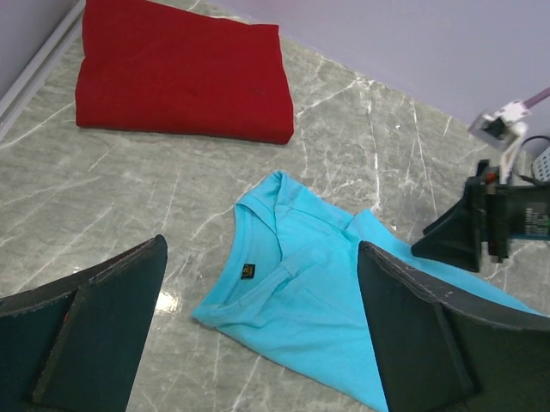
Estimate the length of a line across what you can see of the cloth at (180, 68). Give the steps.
Actual size ≈ 26.3 cm
Opposite edges: (83, 60), (285, 78)
Size in the image = √((285 - 83)² + (78 - 60)²) = 203 px
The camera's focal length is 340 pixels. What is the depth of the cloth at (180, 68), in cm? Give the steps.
Distance from the camera = focal length · actual size / size in the image = 340 · 26.3 / 203 = 44.0 cm
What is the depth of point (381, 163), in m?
0.54
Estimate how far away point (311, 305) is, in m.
0.40
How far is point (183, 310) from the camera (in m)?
0.36
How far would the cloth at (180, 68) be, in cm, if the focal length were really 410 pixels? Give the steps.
Distance from the camera = focal length · actual size / size in the image = 410 · 26.3 / 203 = 53.1 cm
